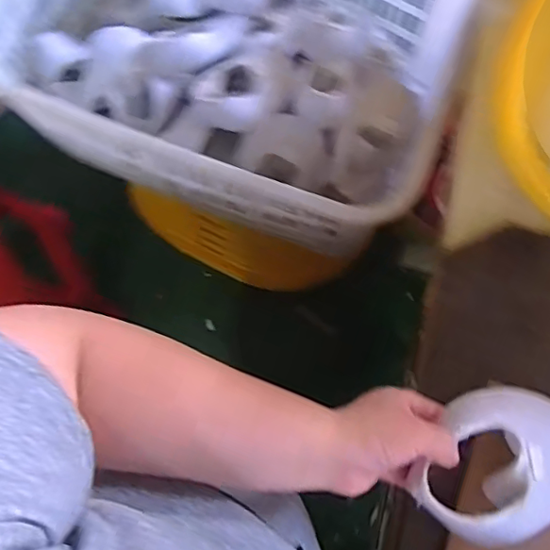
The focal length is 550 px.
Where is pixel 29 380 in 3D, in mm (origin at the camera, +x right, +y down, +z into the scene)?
(-106, 45, 248)

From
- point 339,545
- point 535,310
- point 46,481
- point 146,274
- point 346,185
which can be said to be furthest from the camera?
point 146,274

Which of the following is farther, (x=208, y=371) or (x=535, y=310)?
(x=535, y=310)

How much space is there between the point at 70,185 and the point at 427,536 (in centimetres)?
121.1

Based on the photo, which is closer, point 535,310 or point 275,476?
point 275,476

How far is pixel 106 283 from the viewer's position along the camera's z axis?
4.534 ft

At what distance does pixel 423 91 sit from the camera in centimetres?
90.0

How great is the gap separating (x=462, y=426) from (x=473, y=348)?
0.383 ft

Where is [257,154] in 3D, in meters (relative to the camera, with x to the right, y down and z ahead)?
(-0.026, -0.180, 0.805)

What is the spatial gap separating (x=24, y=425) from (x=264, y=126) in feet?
2.10

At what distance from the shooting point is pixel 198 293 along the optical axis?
144.2 centimetres

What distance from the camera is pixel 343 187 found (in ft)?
2.54

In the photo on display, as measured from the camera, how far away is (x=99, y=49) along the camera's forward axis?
0.81 m

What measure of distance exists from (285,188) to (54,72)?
1.503 ft

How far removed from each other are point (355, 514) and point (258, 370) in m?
0.43

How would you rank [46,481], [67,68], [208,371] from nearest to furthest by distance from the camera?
1. [46,481]
2. [208,371]
3. [67,68]

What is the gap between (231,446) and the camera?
35.2cm

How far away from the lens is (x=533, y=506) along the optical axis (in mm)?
444

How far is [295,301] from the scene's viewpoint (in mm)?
1432

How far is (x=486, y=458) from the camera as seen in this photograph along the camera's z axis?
1.587 feet

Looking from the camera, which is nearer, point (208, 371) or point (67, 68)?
point (208, 371)

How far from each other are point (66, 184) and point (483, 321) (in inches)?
46.37

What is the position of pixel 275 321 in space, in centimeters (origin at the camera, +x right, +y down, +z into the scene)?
(0.2, 11.9, 144.2)
